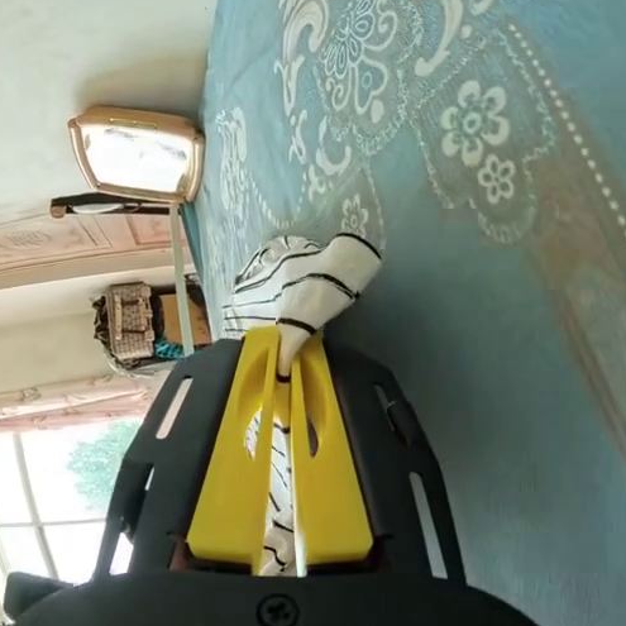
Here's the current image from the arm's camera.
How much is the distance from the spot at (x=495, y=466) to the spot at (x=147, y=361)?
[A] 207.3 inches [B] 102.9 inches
B

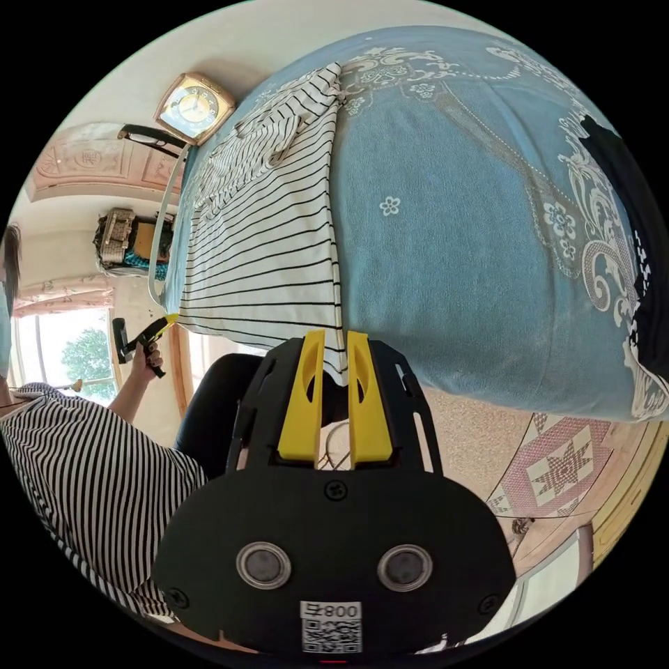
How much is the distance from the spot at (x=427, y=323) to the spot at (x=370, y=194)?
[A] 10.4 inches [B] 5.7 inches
B

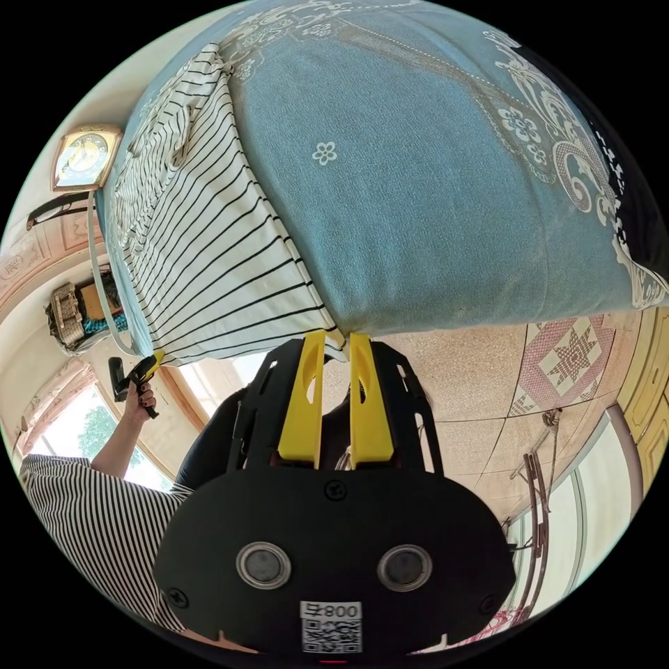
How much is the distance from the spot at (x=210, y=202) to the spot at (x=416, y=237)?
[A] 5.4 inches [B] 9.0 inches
B

